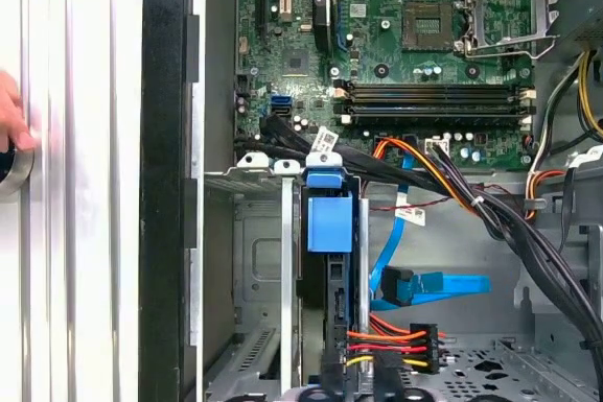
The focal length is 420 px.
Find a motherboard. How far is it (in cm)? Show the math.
Location: (351, 50)
Edge pixels: (237, 62), (531, 62)
Span in the image = 531 − 237 = 294 px
True span ≈ 24.5 cm
Distance from the camera = focal length × true span / span in the image = 420 × 24.5 / 294 = 35.0 cm
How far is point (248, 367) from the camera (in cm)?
25.0
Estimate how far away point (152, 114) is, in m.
0.18
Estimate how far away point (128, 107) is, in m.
0.36
